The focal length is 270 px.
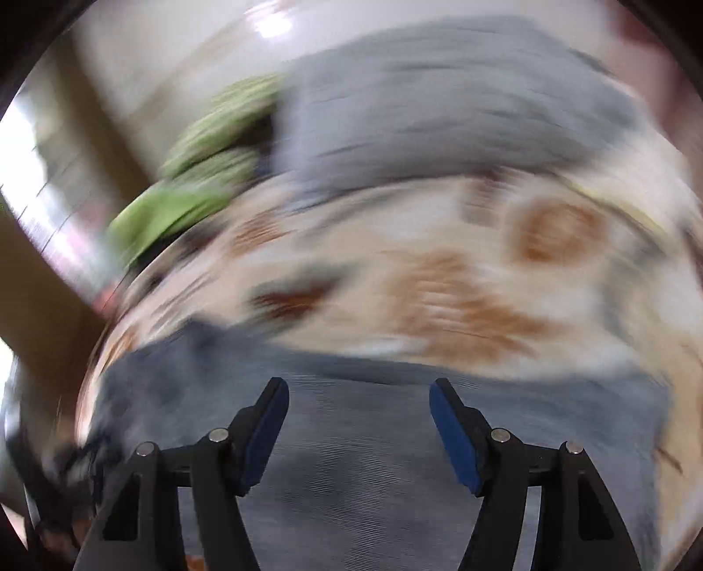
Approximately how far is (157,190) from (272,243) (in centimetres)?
38.4

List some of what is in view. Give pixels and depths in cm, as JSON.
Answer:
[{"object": "jeans", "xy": [374, 461], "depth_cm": 14.3}]

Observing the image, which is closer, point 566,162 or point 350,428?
point 350,428

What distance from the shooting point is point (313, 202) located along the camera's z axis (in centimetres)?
42.7

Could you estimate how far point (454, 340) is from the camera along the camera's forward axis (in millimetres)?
201

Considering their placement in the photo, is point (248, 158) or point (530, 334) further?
point (248, 158)

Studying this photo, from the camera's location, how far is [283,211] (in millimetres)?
442

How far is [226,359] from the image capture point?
23.9 centimetres

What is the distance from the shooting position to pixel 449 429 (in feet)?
0.295

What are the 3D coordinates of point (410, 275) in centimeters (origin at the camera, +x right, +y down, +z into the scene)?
(5.4, -3.5, 26.3)

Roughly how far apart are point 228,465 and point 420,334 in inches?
6.98

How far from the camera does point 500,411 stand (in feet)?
0.457

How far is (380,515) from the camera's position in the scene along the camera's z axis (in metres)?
0.123

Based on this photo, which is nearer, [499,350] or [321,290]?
[499,350]

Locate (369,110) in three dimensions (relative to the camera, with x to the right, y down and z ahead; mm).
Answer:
(19, -296, 321)

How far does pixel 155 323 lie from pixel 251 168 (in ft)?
1.307

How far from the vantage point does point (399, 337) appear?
0.219 m

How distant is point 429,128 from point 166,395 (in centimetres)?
46.0
